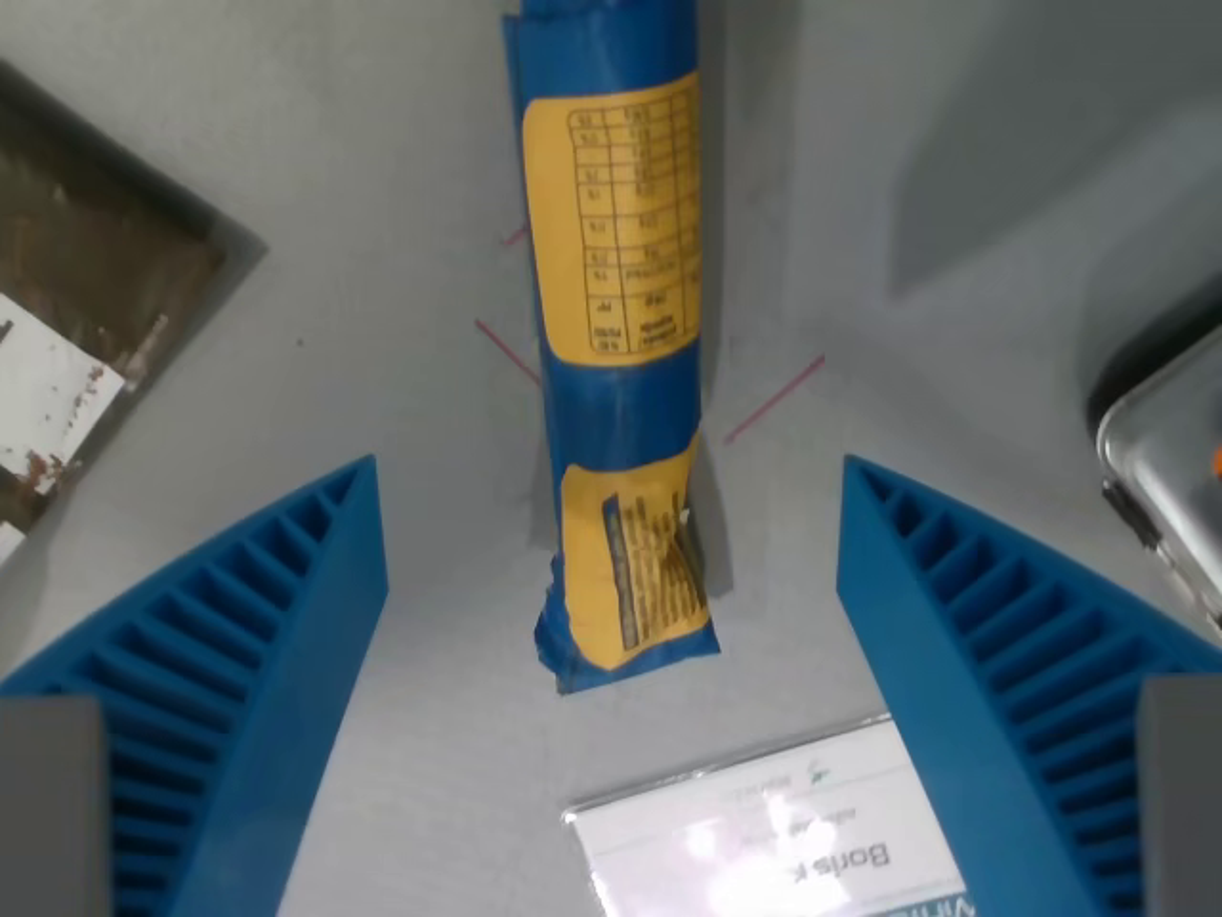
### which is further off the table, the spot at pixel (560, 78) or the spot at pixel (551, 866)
spot at pixel (560, 78)

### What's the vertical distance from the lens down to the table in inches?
9.6

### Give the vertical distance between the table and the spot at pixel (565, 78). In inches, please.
1.1

